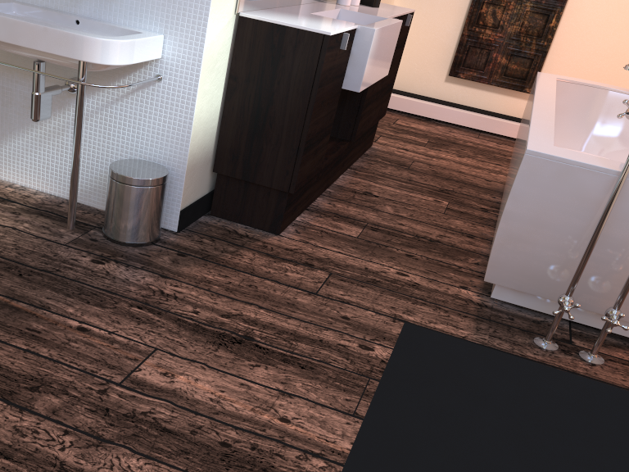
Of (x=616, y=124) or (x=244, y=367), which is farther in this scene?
(x=616, y=124)

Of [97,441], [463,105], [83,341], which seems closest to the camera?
[97,441]

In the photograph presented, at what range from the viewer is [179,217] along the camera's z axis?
2859 millimetres

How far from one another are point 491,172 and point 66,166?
2.71 meters

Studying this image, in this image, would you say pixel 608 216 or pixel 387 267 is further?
pixel 387 267

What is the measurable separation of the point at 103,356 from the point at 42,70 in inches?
42.6

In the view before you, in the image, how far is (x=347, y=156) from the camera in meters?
3.96

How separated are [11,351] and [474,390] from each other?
1564mm

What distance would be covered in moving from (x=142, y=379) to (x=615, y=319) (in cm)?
153

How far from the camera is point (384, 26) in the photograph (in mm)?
3190

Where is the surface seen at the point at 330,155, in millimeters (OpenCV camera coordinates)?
(77, -394, 3557)

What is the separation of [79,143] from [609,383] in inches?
77.4

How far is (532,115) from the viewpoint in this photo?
2963 mm

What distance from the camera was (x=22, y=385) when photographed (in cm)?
184

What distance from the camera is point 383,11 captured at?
12.8ft

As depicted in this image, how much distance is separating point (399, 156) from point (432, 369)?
12.5 ft

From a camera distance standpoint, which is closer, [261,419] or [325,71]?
[261,419]

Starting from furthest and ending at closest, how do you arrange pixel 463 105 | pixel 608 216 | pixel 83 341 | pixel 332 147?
pixel 463 105, pixel 332 147, pixel 608 216, pixel 83 341

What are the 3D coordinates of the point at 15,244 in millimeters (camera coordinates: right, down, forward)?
(-1061, 31, 2530)

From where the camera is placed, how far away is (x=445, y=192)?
4.03 metres

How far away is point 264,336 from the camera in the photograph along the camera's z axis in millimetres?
2293

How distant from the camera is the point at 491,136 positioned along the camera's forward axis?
5559 millimetres

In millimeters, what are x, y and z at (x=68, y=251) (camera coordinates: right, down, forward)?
(-882, 54, 2561)
